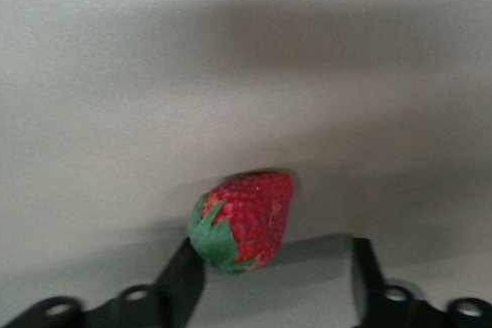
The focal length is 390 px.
gripper line-up move for the small red strawberry seen at (239, 220): left: 0.9 centimetres, up: 3.1 centimetres
